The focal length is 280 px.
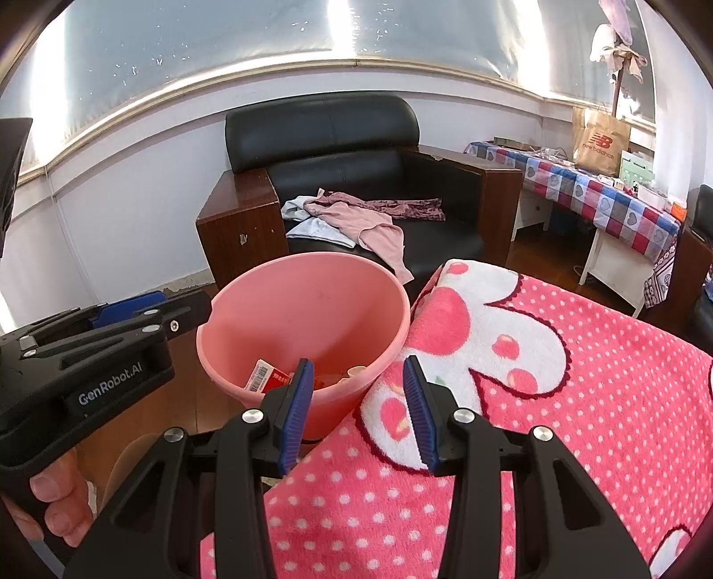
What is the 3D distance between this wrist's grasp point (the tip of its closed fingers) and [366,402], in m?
0.09

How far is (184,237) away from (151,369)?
53.70 inches

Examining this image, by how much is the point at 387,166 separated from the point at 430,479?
3.523 feet

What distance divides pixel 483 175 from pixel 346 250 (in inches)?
17.30

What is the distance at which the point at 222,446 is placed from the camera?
0.201ft

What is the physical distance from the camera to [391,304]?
304mm

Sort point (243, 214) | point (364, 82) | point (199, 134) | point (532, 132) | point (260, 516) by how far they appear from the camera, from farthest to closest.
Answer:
1. point (532, 132)
2. point (364, 82)
3. point (199, 134)
4. point (243, 214)
5. point (260, 516)

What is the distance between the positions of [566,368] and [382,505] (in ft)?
0.72

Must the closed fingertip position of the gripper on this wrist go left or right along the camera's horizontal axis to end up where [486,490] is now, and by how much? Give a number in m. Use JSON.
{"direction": "right", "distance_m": 0.029}

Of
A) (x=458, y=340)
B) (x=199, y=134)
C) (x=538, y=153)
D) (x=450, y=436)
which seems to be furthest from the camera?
(x=538, y=153)

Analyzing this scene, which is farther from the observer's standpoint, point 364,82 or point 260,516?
point 364,82

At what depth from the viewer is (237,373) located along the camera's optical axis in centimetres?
29.8

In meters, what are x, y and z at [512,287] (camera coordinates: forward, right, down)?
(0.306, 0.195, -0.008)

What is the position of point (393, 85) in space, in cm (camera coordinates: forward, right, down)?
(104.2, 17.5, -100.9)

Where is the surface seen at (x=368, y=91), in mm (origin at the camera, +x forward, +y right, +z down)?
(1026, 50, -944)

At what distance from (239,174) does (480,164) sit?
82.1 cm

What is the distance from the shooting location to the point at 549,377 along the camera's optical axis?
0.21 metres

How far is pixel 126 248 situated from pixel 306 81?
3.857 feet

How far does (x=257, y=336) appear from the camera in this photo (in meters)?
0.35

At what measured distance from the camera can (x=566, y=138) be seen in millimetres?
1372

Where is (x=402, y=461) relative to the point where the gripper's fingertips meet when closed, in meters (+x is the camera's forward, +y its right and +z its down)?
(0.042, 0.031, 0.086)

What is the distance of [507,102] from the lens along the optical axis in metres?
1.28

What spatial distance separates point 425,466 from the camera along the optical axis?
6.58 inches

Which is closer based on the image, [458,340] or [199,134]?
[458,340]

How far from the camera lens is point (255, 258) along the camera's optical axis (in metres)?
0.56

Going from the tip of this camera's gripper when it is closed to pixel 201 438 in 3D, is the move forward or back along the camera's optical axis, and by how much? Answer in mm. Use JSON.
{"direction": "back", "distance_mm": 60}

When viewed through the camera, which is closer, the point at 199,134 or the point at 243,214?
the point at 243,214
